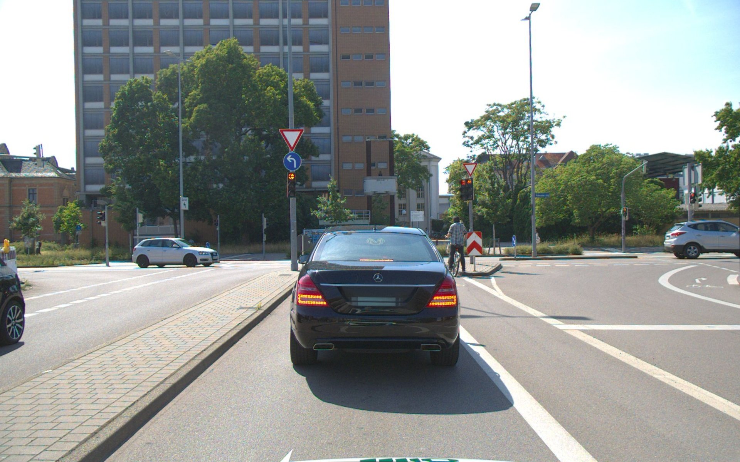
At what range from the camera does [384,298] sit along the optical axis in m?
6.07

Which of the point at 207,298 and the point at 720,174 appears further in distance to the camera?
the point at 720,174

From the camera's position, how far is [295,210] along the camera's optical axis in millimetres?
60568

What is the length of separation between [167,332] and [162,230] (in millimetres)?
68837

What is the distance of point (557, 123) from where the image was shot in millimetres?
75177

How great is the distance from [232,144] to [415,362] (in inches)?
2081

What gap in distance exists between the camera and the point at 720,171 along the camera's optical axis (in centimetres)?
5446

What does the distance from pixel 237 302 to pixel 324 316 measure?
6.15 m

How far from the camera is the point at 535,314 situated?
11.2m

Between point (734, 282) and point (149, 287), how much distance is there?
1635cm

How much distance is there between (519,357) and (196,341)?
12.9ft

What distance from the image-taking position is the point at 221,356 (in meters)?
7.23

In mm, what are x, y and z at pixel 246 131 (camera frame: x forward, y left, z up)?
(72988, 15246, 10770)

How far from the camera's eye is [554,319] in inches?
417

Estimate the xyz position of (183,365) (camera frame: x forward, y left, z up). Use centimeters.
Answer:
(630, 195, -134)

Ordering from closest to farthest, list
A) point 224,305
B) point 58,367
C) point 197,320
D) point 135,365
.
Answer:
1. point 135,365
2. point 58,367
3. point 197,320
4. point 224,305

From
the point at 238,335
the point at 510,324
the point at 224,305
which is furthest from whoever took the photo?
the point at 224,305

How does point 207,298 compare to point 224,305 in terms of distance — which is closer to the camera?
point 224,305

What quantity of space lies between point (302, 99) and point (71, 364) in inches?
2267

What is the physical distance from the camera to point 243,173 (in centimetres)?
6048

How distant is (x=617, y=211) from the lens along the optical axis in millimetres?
53716

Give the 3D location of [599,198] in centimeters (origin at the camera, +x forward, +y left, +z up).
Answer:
(4863, -1746, 215)
